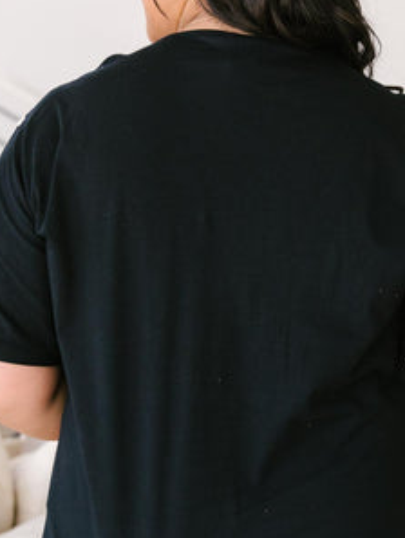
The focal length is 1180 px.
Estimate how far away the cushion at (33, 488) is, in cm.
214.1
